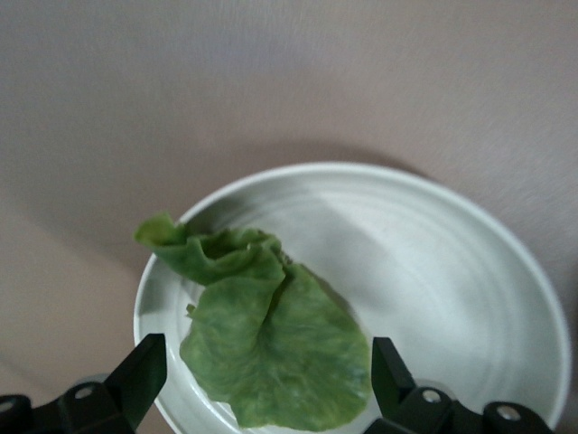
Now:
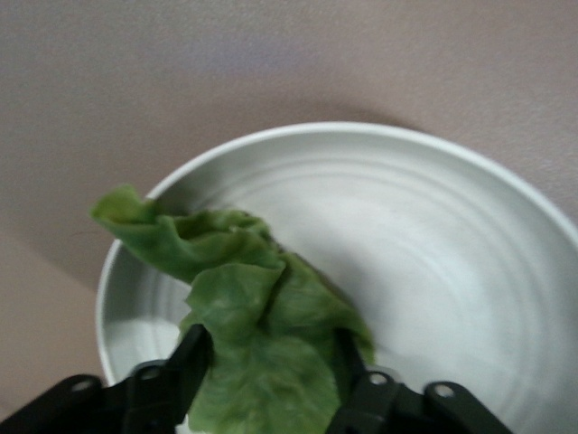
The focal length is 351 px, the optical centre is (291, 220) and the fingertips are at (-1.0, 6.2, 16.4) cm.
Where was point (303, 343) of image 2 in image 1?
[307, 341]
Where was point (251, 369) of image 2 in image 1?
[259, 360]
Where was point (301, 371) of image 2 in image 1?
[305, 364]
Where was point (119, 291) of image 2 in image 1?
[153, 290]
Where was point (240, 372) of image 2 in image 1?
[248, 361]
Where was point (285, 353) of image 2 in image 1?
[292, 348]
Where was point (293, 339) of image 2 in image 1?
[298, 337]
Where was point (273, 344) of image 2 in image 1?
[281, 340]
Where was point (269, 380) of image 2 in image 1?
[277, 370]
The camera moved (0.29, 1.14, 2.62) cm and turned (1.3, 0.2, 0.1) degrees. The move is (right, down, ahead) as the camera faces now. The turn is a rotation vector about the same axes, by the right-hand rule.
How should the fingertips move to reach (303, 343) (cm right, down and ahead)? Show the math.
In image 1: (307, 341)
Lens distortion: small
Corrected for the turn = (307, 341) rotated by (-1.3, -0.2, -0.1) degrees = (306, 350)
Parallax in y = 350 − 343 = 7 px, too small to triangulate
Estimated depth ≈ 14.5 cm
Right of the camera = (x − centre x) × depth ÷ focal length = (303 − 291) × 14.5 ÷ 351 = 0.5 cm
Down from the camera = (y − centre y) × depth ÷ focal length = (343 − 220) × 14.5 ÷ 351 = 5.1 cm
From the fingertips = (right, down, depth) − fingertips = (0.5, 5.1, 14.5) − (-1.0, 6.2, 16.4) = (1.5, -1.1, -1.9) cm
If I closed now, would that point be between the fingertips? maybe
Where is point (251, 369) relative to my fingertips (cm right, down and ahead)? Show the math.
In image 1: (259, 360)
Lens distortion: small
Corrected for the turn = (259, 360) rotated by (-1.3, -0.2, -0.1) degrees = (258, 369)
Parallax in x = 258 − 251 = 7 px, too small to triangulate
Estimated depth ≈ 15.1 cm
Right of the camera = (x − centre x) × depth ÷ focal length = (251 − 291) × 15.1 ÷ 351 = -1.7 cm
Down from the camera = (y − centre y) × depth ÷ focal length = (369 − 220) × 15.1 ÷ 351 = 6.4 cm
From the fingertips = (right, down, depth) − fingertips = (-1.7, 6.4, 15.1) − (-1.0, 6.2, 16.4) = (-0.7, 0.2, -1.3) cm
If I closed now, would that point be between the fingertips? yes
